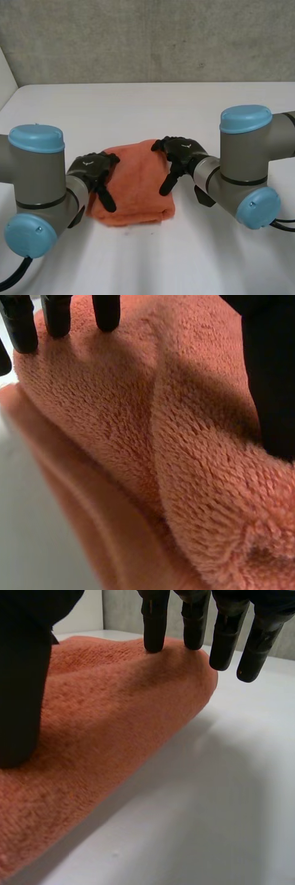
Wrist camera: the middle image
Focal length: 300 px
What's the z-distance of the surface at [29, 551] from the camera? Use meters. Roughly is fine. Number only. 0.20
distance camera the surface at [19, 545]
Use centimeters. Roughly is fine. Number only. 20
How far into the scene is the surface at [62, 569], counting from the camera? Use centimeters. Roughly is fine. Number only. 19
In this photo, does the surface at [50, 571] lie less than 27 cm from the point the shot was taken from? Yep.
